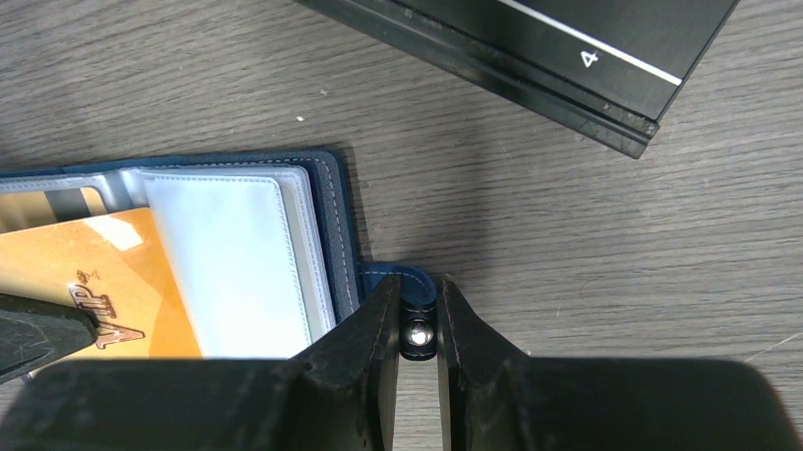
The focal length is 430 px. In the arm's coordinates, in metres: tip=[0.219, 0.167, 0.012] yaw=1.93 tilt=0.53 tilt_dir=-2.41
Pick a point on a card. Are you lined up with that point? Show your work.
Card: pixel (90, 266)
Where the gripper would land: (418, 291)
Gap right in the picture ~ -0.115 m
Gap up in the picture ~ 0.006 m
Picture right, in the arm's axes = (cos(yaw), sin(yaw)) = (cos(1.93), sin(1.93)) = (-0.352, 0.936)
Picture up, in the arm's axes = (-sin(yaw), cos(yaw)) = (-0.936, -0.352)
Move = gap right * picture right + gap up * picture up = -0.115 * (-0.352, 0.936) + 0.006 * (-0.936, -0.352) = (0.035, -0.110) m
Target = tip + move = (0.219, 0.167) + (0.035, -0.110) = (0.254, 0.057) m
Distance to move = sqrt(0.035**2 + (-0.110)**2) = 0.115 m
Lined up (within 0.02 m)? 0.115 >= 0.02, so no
